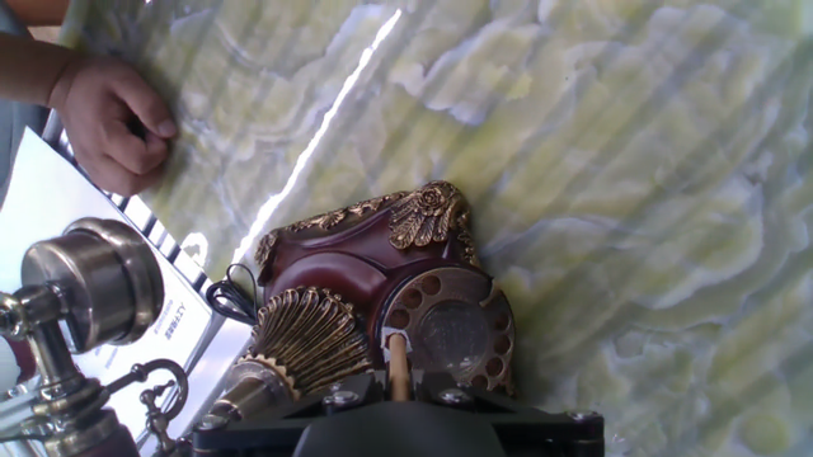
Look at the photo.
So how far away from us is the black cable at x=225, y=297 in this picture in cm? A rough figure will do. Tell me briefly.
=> Around 52 cm.
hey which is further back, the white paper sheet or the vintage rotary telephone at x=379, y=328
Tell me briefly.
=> The white paper sheet is farther.
